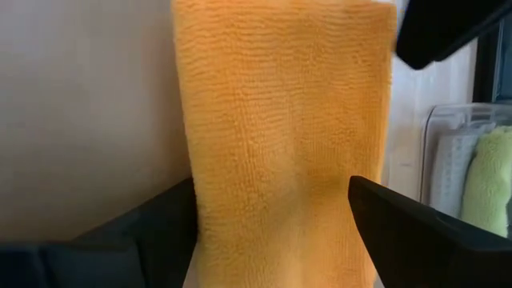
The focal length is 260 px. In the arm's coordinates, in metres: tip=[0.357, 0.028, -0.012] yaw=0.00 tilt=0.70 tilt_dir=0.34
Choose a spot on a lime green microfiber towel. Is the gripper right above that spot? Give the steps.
Lime green microfiber towel: at (488, 191)
Going straight down, the gripper lands at: (282, 188)
Error right in the picture ~ 0.207 m
Error up in the picture ~ -0.035 m
Picture right, in the arm's axes = (cos(yaw), sin(yaw)) = (cos(0.00), sin(0.00)) = (1.000, 0.000)
Picture up, in the arm's axes = (-sin(yaw), cos(yaw)) = (0.000, 1.000)
Move = error right * picture right + error up * picture up = 0.207 * (1.000, 0.000) + (-0.035) * (0.000, 1.000) = (0.207, -0.035) m
Target = tip + move = (0.357, 0.028) + (0.207, -0.035) = (0.564, -0.007) m
Distance to move = sqrt(0.207**2 + (-0.035)**2) = 0.210 m
Lined up (within 0.02 m)? 0.210 >= 0.02, so no
